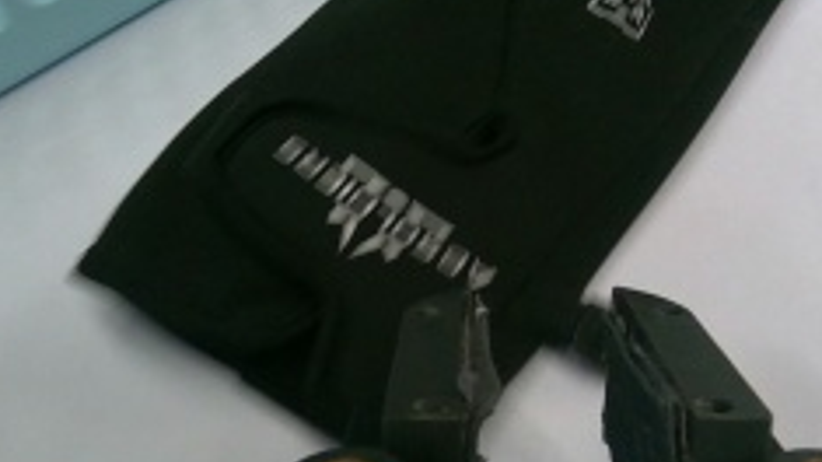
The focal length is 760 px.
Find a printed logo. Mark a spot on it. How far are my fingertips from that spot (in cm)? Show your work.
Where the fingertips would meet: pixel (538, 355), depth ≈ 11.2 cm
Printed logo: pixel (414, 232), depth ≈ 15.9 cm
Forward = object depth - fingertip depth = 15.9 - 11.2 = 4.7 cm
Right of the fingertips ≈ -2.2 cm
Down from the fingertips ≈ -2.3 cm
Distance = √(forward² + right² + down²) = √(4.7² + (-2.2)² + (-2.3)²) = 5.7 cm
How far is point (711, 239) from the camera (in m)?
0.168
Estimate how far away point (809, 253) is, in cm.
16.5
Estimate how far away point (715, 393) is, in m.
0.079
